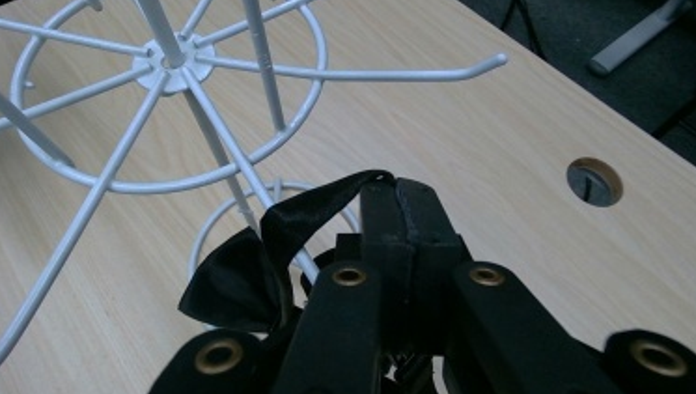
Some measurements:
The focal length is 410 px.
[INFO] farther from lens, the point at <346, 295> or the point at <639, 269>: the point at <639, 269>
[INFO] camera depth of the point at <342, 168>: 352mm
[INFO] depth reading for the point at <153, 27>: 124mm
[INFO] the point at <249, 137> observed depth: 364mm
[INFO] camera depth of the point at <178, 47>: 134mm
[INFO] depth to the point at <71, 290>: 303mm
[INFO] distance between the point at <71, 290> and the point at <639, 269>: 436mm
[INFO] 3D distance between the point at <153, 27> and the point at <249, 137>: 242mm
